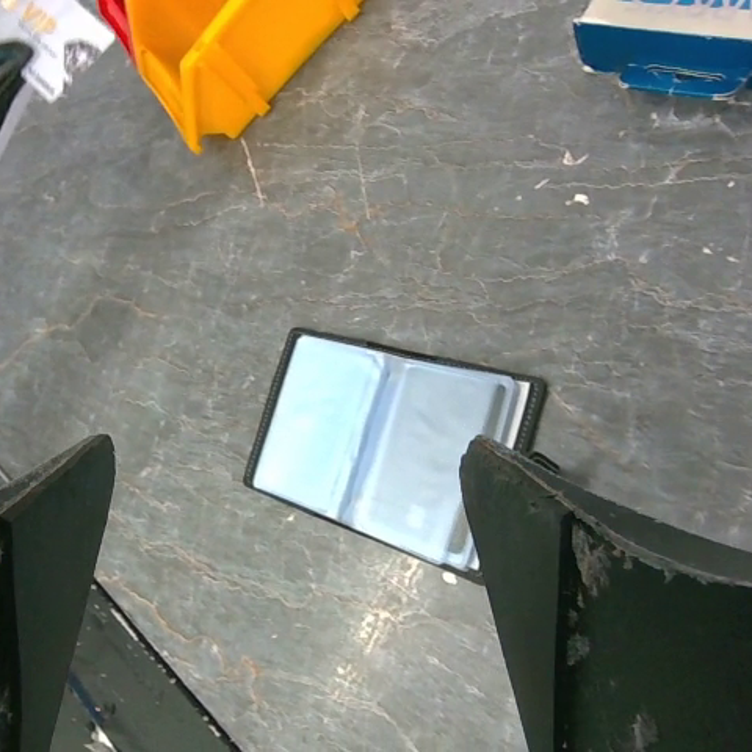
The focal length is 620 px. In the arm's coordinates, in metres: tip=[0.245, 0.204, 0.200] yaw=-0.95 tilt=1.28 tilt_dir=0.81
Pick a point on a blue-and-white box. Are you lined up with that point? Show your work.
Blue-and-white box: at (688, 47)
Where the gripper would land if lowered vertically: (490, 519)
Error right in the image: about 0.123 m
Error up in the image: about 0.196 m
Image right, in the arm's axes = (cos(yaw), sin(yaw)) = (cos(-0.95), sin(-0.95)) = (0.582, -0.813)
Image up, in the arm's axes = (-sin(yaw), cos(yaw)) = (0.813, 0.582)
Move = error right * image right + error up * image up = 0.123 * (0.582, -0.813) + 0.196 * (0.813, 0.582) = (0.231, 0.014) m
Target = tip + move = (0.245, 0.204) + (0.231, 0.014) = (0.476, 0.218) m
Length of the move = sqrt(0.231^2 + 0.014^2) = 0.231 m
Lined up (within 0.02 m)? 0.231 >= 0.02, so no
